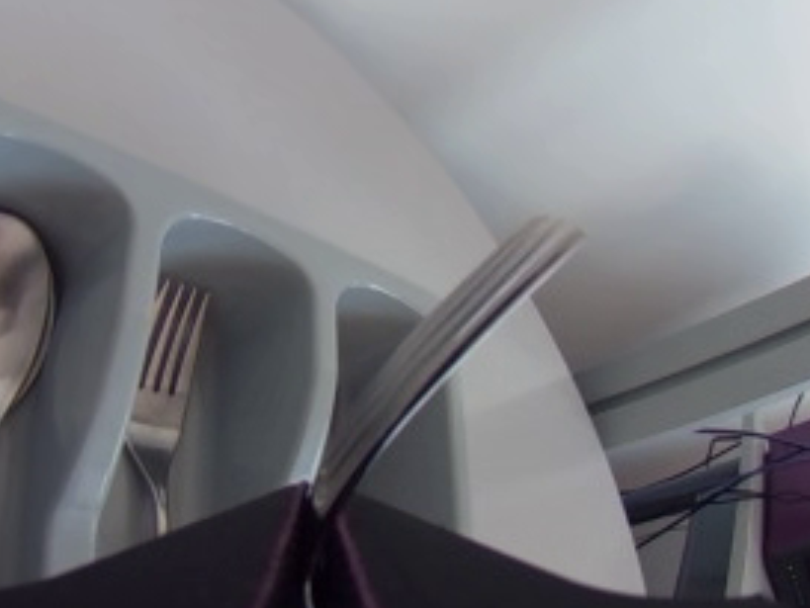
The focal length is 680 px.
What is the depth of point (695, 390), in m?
0.424
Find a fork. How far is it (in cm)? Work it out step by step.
Location: (155, 425)
Edges: (145, 485), (181, 283)
Size in the image = √((181 - 145)² + (485 - 283)²) = 205 px
True size ≈ 6.7 cm
Depth = focal length · true size / size in the image = 680 · 6.7 / 205 = 22.2 cm
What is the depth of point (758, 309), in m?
0.398
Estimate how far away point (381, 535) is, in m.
0.074
